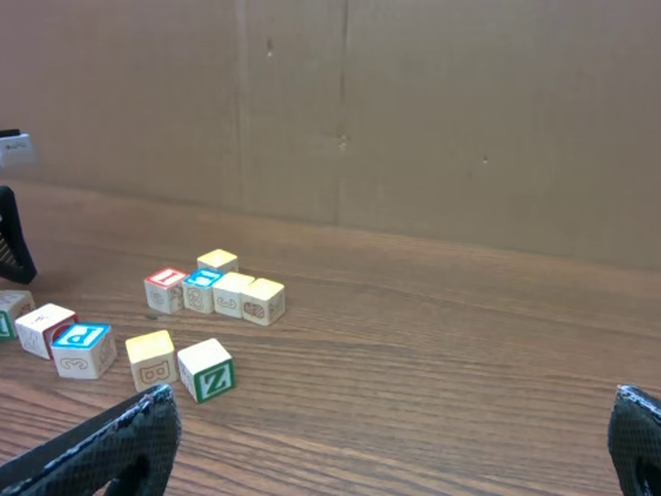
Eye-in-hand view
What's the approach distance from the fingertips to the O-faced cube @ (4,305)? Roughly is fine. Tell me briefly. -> Close to 240 millimeters.
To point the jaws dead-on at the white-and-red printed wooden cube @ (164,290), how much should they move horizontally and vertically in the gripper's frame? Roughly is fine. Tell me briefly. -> Move 213 millimeters left and 138 millimeters down.
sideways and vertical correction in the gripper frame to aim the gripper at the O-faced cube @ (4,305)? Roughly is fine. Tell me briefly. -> The gripper should go 323 millimeters left and 127 millimeters down.
